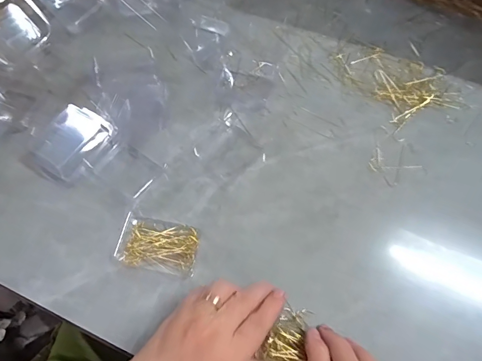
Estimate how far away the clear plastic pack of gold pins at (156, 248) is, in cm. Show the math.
Opposite edges: (119, 237), (196, 255)
Actual span ≈ 7.8 cm
Span in pixels = √((196 − 119)² + (255 − 237)²) = 79 px
Focal length ≈ 360 px
Depth = focal length × actual span / span in pixels = 360 × 7.8 / 79 = 35.5 cm
